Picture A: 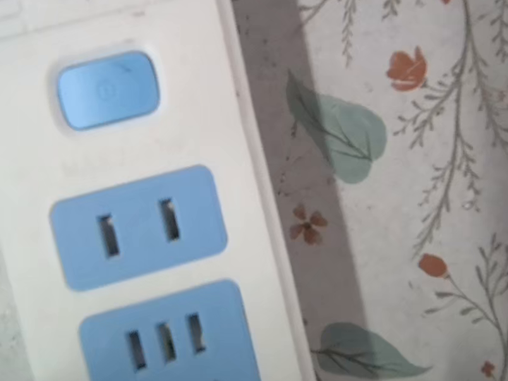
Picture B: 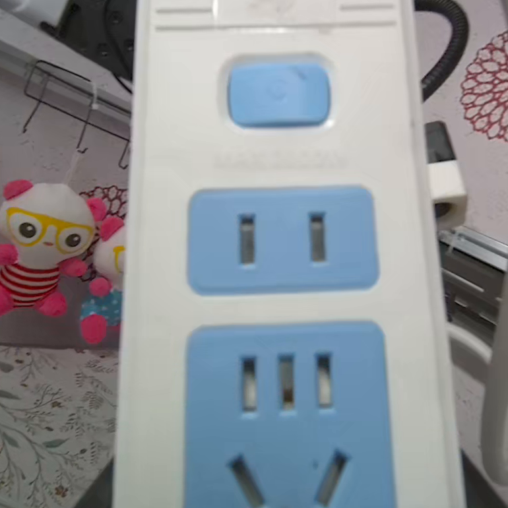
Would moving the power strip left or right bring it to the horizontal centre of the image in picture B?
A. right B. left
B
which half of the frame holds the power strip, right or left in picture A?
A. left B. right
A
